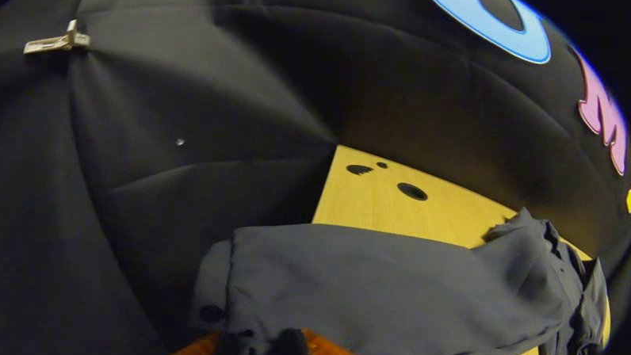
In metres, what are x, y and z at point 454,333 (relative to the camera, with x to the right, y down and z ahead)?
(0.121, 0.127, 0.144)

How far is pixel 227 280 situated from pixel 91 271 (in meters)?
0.37

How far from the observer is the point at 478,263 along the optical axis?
0.781 ft

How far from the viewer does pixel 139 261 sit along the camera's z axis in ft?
1.23

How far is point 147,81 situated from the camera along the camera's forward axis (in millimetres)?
303

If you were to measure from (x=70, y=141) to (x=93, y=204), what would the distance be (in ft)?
0.43

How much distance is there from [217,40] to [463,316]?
51.4 cm

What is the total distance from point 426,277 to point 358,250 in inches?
2.79

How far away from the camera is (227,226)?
0.47 meters

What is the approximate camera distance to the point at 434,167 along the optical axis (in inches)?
19.06

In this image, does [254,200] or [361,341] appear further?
[254,200]

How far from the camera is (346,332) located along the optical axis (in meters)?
0.13

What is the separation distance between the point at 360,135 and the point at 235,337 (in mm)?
443

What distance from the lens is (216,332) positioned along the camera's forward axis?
10.3 cm

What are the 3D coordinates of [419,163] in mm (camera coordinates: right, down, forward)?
(212, -40, 489)

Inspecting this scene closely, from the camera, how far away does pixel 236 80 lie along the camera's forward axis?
15.18 inches

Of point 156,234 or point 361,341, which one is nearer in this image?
point 361,341

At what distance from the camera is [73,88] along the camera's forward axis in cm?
22.4

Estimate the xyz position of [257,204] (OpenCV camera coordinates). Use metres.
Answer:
(-0.115, 0.060, 0.489)

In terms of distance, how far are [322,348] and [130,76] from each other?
43.3 centimetres

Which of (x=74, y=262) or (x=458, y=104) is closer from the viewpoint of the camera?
(x=74, y=262)
